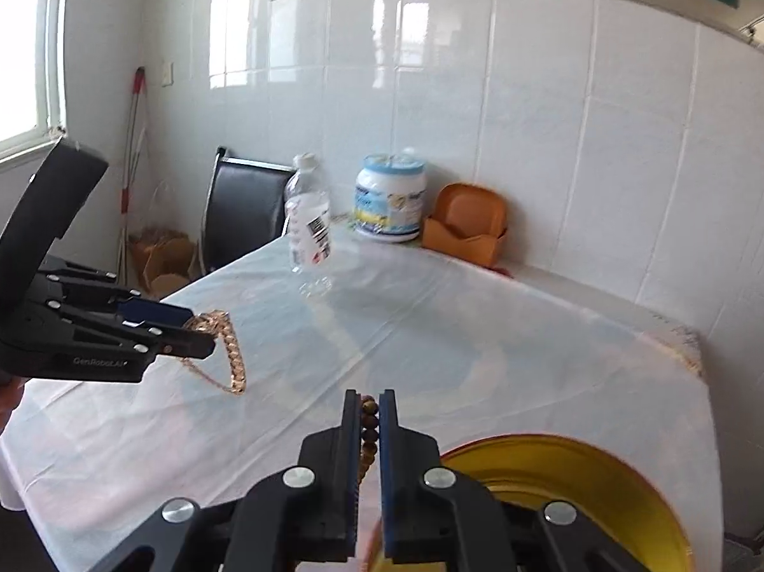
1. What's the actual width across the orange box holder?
15.3 centimetres
